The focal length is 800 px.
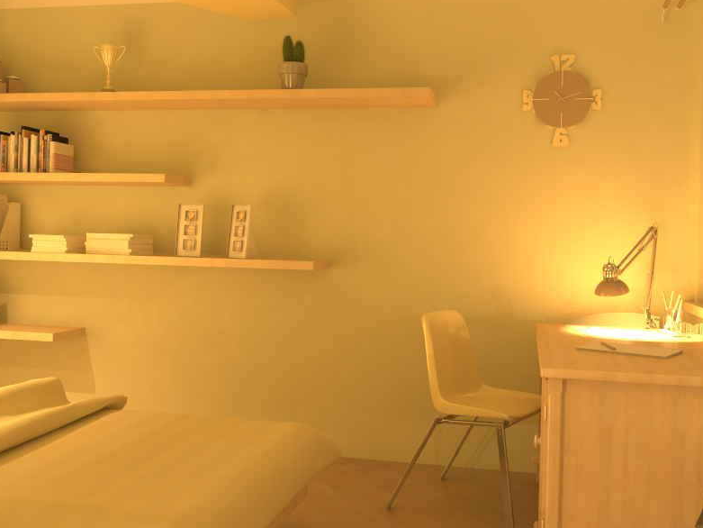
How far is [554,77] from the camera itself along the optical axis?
3721mm

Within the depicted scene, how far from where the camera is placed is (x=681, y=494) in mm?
2288

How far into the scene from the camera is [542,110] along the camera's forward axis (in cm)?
374

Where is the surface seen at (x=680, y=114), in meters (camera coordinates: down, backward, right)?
(-0.68, -3.63, 1.51)

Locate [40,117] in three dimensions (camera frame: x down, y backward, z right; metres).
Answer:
(-0.80, -4.32, -1.69)

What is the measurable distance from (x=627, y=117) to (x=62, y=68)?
2.93 m

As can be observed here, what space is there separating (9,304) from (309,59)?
2111 mm

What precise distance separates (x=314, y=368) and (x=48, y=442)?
171cm

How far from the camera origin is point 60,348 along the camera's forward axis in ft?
14.2

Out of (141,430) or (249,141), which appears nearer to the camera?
(141,430)

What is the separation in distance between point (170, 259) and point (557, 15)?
2.18 metres

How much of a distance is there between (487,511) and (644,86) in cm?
203

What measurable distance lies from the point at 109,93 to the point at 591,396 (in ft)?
9.01

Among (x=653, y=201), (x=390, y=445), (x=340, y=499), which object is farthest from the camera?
(x=390, y=445)

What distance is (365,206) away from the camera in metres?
3.95

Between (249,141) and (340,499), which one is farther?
(249,141)

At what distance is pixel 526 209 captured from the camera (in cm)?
378

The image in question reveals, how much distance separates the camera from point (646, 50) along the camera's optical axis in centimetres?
365

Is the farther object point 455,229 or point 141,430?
point 455,229

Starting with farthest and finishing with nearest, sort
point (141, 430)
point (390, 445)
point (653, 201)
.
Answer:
1. point (390, 445)
2. point (653, 201)
3. point (141, 430)

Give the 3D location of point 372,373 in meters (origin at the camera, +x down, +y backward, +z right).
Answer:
(0.54, -3.96, 0.10)

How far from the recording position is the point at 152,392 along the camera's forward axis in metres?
4.21

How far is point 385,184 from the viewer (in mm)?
3926
